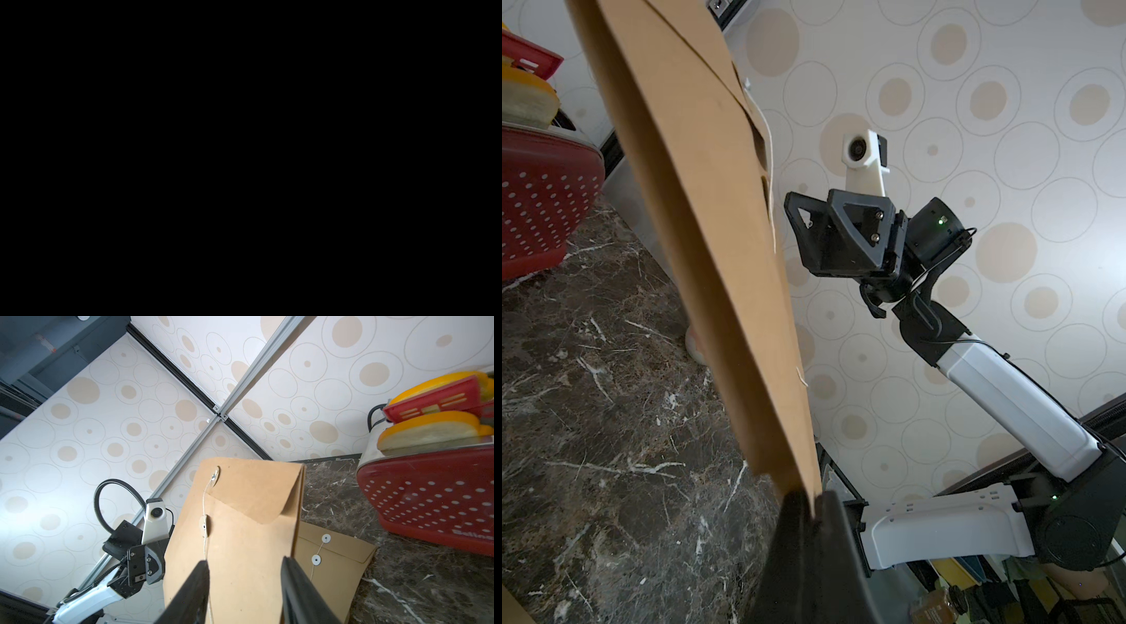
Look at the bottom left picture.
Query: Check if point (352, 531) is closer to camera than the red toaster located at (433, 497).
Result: No
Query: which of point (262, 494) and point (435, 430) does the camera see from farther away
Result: point (435, 430)
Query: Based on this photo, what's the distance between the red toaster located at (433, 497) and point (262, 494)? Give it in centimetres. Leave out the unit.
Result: 26.7
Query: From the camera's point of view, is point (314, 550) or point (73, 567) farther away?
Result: point (73, 567)
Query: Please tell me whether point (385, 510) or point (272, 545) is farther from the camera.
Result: point (385, 510)
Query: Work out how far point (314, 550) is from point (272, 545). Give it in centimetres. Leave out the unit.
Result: 44.1
